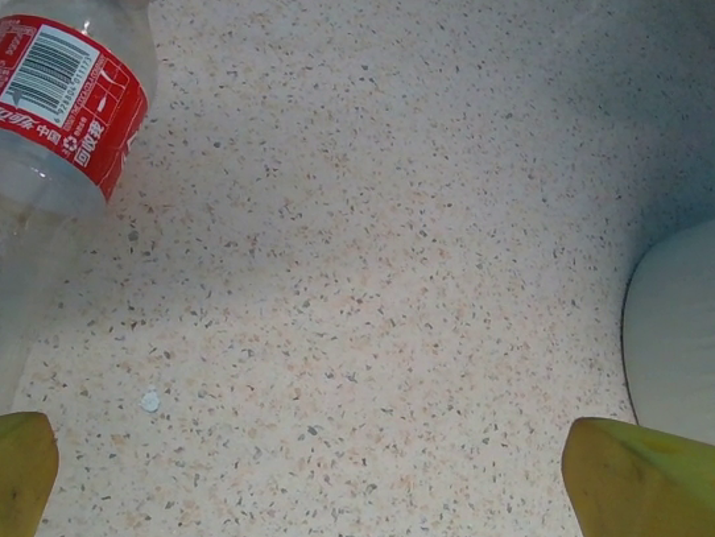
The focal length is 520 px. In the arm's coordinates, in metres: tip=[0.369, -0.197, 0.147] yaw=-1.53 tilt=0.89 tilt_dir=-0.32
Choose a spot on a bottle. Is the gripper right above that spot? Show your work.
Bottle: at (8, 184)
Where the gripper would land: (179, 439)
Error right in the picture ~ -0.071 m
Error up in the picture ~ 0.076 m
Picture right, in the arm's axes = (cos(yaw), sin(yaw)) = (cos(-1.53), sin(-1.53)) = (0.041, -0.999)
Picture up, in the arm's axes = (-sin(yaw), cos(yaw)) = (0.999, 0.041)
Move = error right * picture right + error up * picture up = -0.071 * (0.041, -0.999) + 0.076 * (0.999, 0.041) = (0.073, 0.074) m
Target = tip + move = (0.369, -0.197) + (0.073, 0.074) = (0.442, -0.123) m
Length of the move = sqrt(0.073**2 + 0.074**2) = 0.104 m
Lined up (within 0.02 m)? 0.104 >= 0.02, so no
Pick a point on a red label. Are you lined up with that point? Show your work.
Red label: at (41, 81)
Where the gripper would land: (179, 439)
Error right in the picture ~ -0.066 m
Error up in the picture ~ 0.110 m
Picture right, in the arm's axes = (cos(yaw), sin(yaw)) = (cos(-1.53), sin(-1.53)) = (0.041, -0.999)
Picture up, in the arm's axes = (-sin(yaw), cos(yaw)) = (0.999, 0.041)
Move = error right * picture right + error up * picture up = -0.066 * (0.041, -0.999) + 0.110 * (0.999, 0.041) = (0.107, 0.070) m
Target = tip + move = (0.369, -0.197) + (0.107, 0.070) = (0.476, -0.127) m
Length of the move = sqrt(0.107**2 + 0.070**2) = 0.128 m
Lined up (within 0.02 m)? 0.128 >= 0.02, so no
